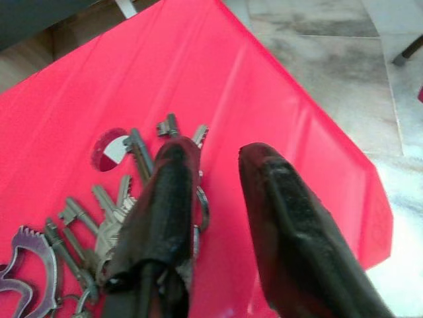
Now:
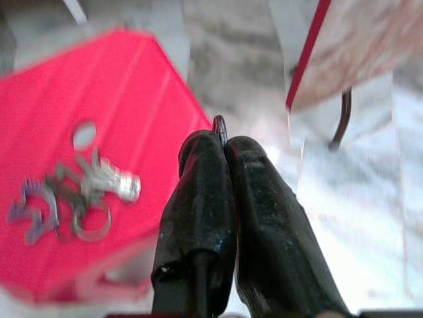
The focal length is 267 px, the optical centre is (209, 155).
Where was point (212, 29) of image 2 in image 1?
[284, 24]
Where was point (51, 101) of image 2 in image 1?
[72, 106]
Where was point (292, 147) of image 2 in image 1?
[408, 159]
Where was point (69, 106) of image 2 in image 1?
[94, 111]
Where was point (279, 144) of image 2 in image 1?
[388, 155]
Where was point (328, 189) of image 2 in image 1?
out of view
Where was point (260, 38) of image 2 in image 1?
[346, 24]
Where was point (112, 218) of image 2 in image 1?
hidden
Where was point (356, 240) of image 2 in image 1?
out of view
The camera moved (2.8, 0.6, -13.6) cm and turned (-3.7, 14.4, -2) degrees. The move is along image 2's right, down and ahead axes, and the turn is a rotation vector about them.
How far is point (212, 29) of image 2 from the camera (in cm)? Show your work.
Match in image 1: (284, 24)
Lens distortion: small
Corrected for the turn = (284, 24) rotated by (3.7, -14.4, 2) degrees = (221, 9)
Parallax in y = 9 - 29 = -20 px
Pixels from centre = 9 - 155 = -146 px
Depth = (focal length × move down - pixels from centre × move ahead) / parallax = (267 × 0.6 - (-146) × (-13.6)) / (-20) = (160.2 - 1985.6) / (-20) = -1825.4 / (-20) = 91.3 cm
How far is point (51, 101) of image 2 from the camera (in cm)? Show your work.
Match in image 1: (72, 106)
Lens distortion: small
Corrected for the turn = (72, 106) rotated by (3.7, -14.4, 2) degrees = (-29, 70)
Parallax in x = -29 - 51 = -80 px
Pixels from centre = -29 - 209 = -238 px
Depth = (focal length × move right - pixels from centre × move ahead) / parallax = (267 × 2.8 - (-238) × (-13.6)) / (-80) = (747.6 - 3236.8) / (-80) = -2489.2 / (-80) = 31.1 cm
